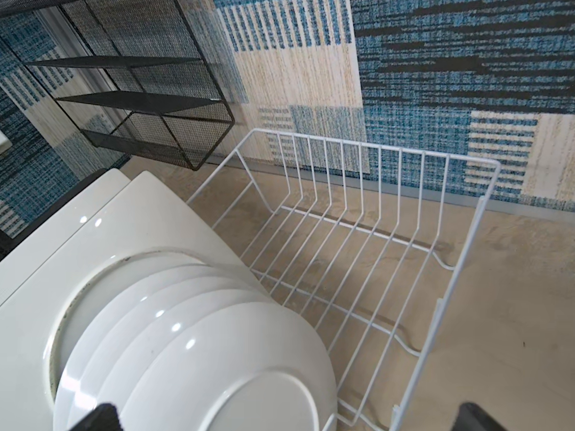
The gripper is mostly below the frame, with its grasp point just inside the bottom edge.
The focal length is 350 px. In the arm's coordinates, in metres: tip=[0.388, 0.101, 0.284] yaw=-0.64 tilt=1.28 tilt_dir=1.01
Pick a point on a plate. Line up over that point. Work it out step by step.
Plate: at (230, 406)
Where the gripper would land: below the image
Error right in the image ≈ -0.065 m
Error up in the image ≈ 0.050 m
Image right, in the arm's axes = (cos(yaw), sin(yaw)) = (cos(-0.64), sin(-0.64)) = (0.802, -0.597)
Image up, in the arm's axes = (-sin(yaw), cos(yaw)) = (0.597, 0.802)
Move = error right · image right + error up · image up = -0.065 · (0.802, -0.597) + 0.050 · (0.597, 0.802) = (-0.022, 0.079) m
Goal = tip + move = (0.388, 0.101) + (-0.022, 0.079) = (0.366, 0.180) m
Length of the move = √((-0.022)² + 0.079²) = 0.082 m
Lined up to begin with (within 0.02 m)? 0.082 ≥ 0.02, so no
